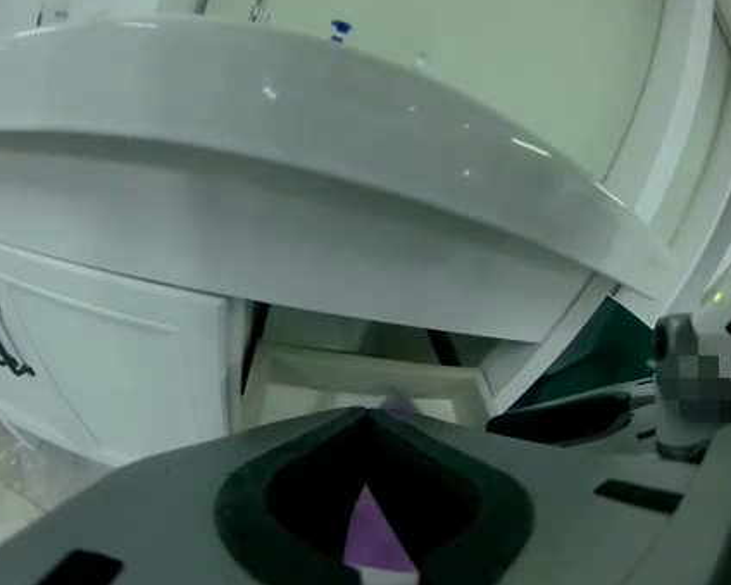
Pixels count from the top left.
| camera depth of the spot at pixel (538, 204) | 11 centimeters |
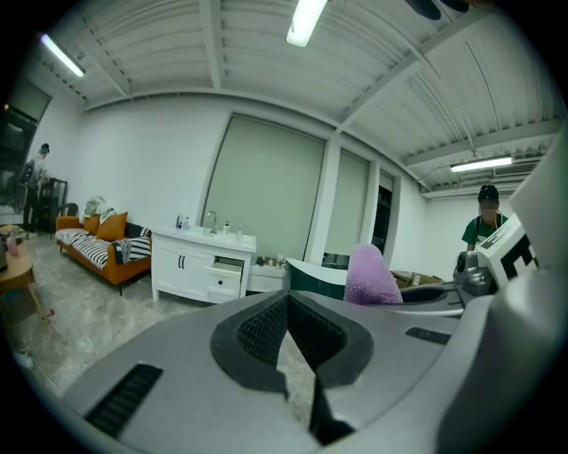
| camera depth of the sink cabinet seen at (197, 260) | 106 centimeters |
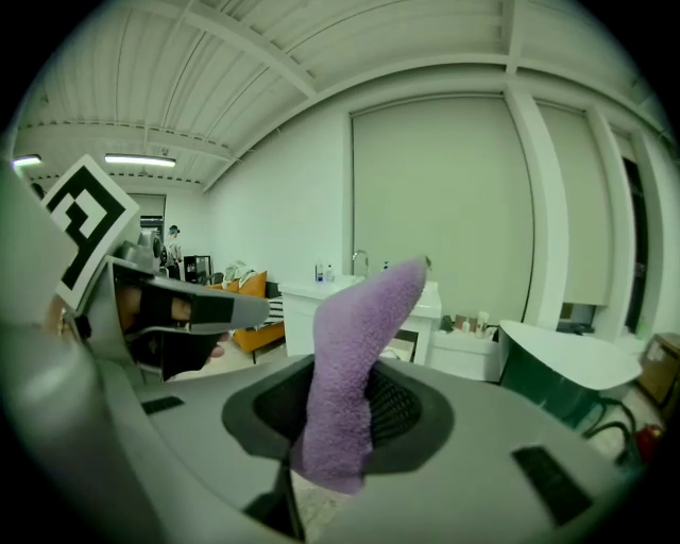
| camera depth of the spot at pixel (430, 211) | 113 centimeters |
